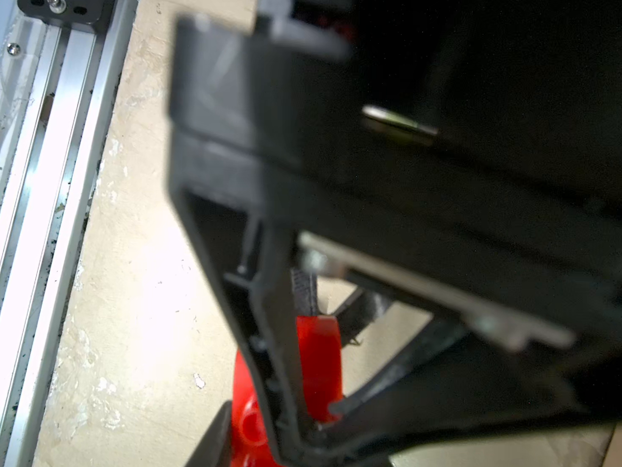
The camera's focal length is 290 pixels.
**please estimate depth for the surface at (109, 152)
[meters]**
0.201

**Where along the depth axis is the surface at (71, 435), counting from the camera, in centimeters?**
19.9

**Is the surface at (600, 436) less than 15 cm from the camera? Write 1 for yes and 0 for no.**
0

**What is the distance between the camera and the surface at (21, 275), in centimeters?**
19.5

